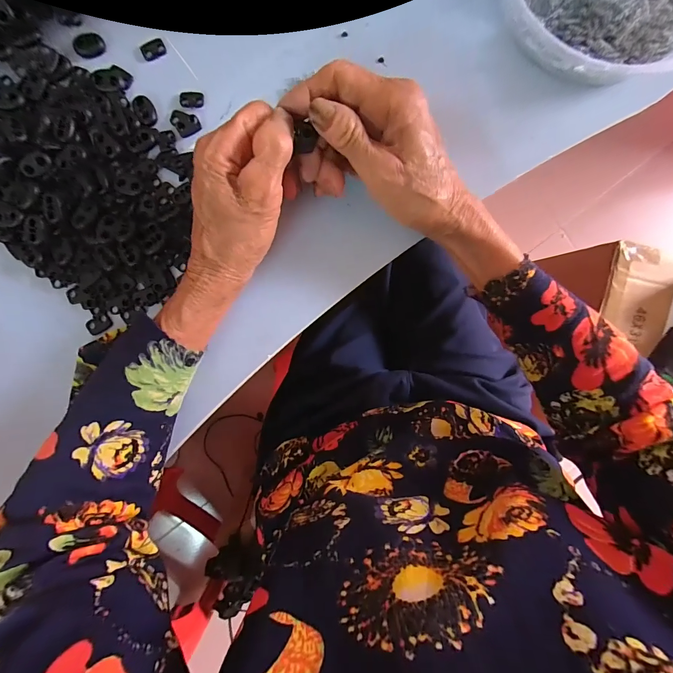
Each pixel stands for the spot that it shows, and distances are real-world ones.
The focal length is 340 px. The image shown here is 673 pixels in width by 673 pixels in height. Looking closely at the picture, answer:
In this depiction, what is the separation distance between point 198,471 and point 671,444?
1058 mm

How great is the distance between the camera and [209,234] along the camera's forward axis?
0.690 ft

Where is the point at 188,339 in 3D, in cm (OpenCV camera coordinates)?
(-10.0, 0.2, 23.1)

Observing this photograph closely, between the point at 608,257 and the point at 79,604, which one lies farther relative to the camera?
the point at 608,257

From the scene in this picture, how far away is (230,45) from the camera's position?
26.6 cm

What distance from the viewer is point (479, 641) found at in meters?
0.156

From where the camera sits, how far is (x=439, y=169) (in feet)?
0.692

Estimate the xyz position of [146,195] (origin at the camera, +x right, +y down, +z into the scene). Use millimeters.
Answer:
(-146, -108, 261)

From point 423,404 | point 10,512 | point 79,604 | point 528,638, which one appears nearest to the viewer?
point 528,638

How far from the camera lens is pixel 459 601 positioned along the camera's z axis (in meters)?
0.171

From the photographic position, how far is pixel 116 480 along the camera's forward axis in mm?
224

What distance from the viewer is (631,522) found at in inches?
9.08

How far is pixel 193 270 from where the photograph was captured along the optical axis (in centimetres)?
22.1

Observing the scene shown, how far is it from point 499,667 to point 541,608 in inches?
1.37

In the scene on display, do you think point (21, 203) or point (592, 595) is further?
point (21, 203)

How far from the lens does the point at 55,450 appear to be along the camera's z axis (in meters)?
0.213

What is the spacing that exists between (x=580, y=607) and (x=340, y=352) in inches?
12.10

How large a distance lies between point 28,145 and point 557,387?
0.436m

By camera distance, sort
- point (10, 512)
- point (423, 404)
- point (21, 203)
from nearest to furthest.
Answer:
point (10, 512) < point (21, 203) < point (423, 404)

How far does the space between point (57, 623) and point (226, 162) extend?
26.1 centimetres

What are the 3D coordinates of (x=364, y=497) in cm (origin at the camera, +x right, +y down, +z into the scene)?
(2.2, 12.8, 27.1)

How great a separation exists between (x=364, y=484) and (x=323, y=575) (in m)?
0.097

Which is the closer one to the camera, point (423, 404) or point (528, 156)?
point (528, 156)
